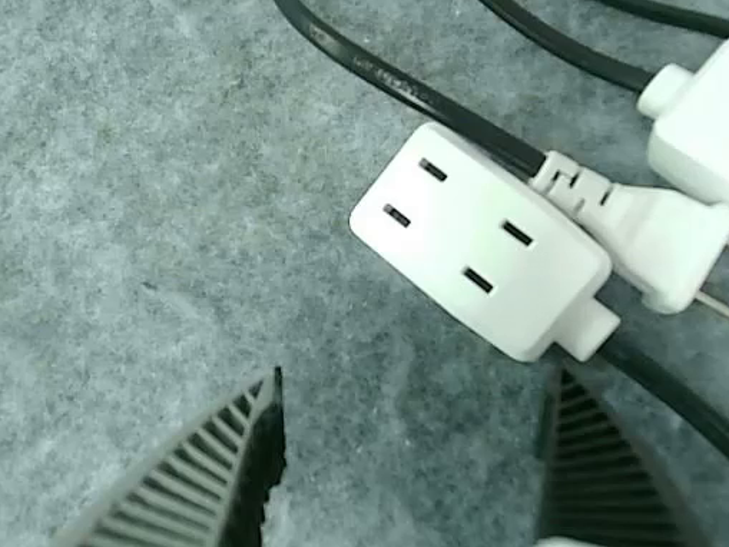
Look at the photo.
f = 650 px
Estimate the true distance between the spot at pixel <192, 404> and the spot at pixel <165, 325>. Answer in cm. Digits only.
Answer:
2.2
Please tell me the depth of the plug at <655, 239> as seen from the camera. Answer in cm. Digits only.
Answer:
12.6
Find the depth of the spot at pixel <165, 325>. Answer in cm. Digits only.
Answer:
16.6
Which one is closer up, the spot at pixel <191, 155> or the spot at pixel <532, 320>?
Answer:
spot at pixel <532, 320>
